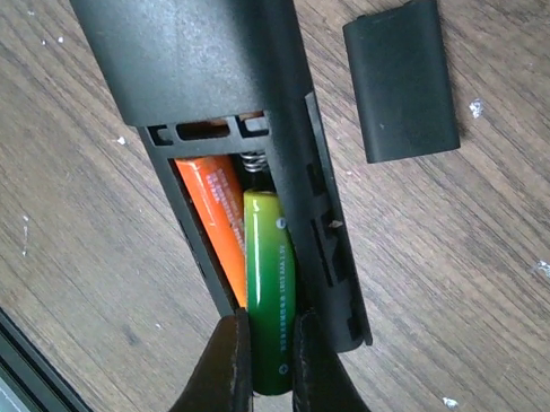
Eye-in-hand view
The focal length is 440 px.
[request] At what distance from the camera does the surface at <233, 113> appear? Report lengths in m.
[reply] 0.071 m
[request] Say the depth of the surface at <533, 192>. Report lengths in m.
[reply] 0.180 m
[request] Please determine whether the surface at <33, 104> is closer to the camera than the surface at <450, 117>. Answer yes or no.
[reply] no
